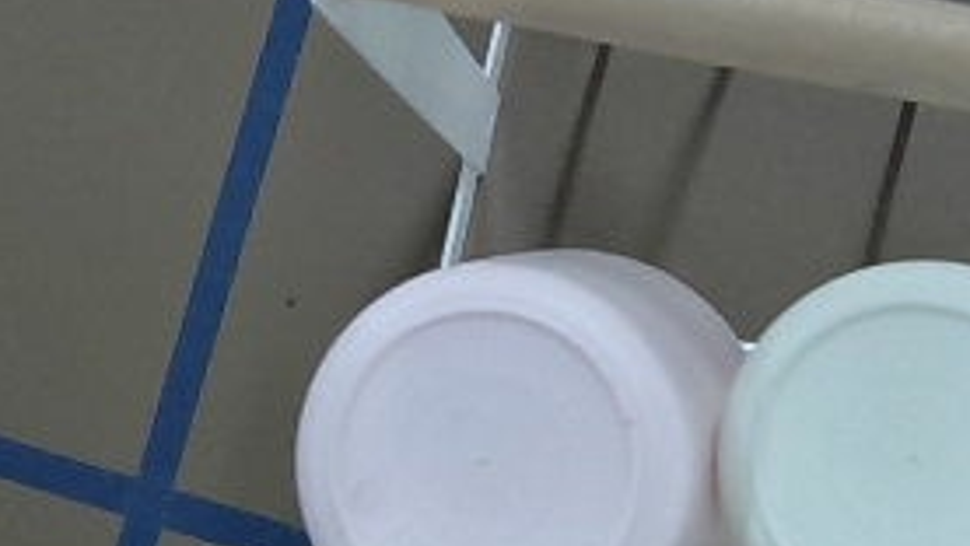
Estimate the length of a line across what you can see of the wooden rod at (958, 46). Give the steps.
Actual size ≈ 1.4 cm
Edges: (948, 107), (966, 4)
Size in pixels = √((966 − 948)² + (107 − 4)²) = 105 px
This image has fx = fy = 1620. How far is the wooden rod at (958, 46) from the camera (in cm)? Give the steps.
Distance = focal length × actual size ÷ size in pixels = 1620 × 1.4 ÷ 105 = 21.6 cm
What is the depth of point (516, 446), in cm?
22.6
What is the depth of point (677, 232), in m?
0.384
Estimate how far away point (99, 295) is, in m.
0.407
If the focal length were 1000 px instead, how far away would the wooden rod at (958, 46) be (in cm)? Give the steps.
Distance = focal length × actual size ÷ size in pixels = 1000 × 1.4 ÷ 105 = 13.3 cm
